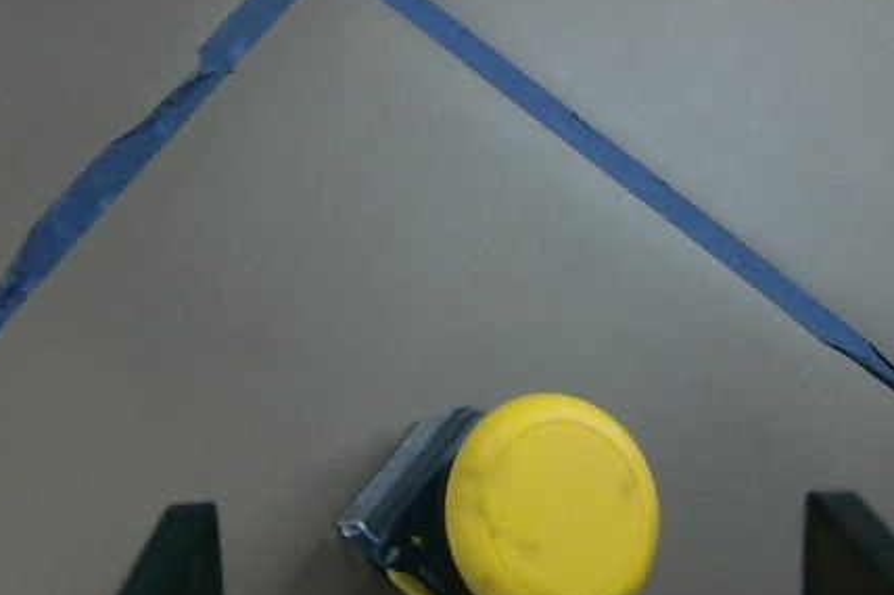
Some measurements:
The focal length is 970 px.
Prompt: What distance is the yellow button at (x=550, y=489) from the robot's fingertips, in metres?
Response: Roughly 0.009 metres.

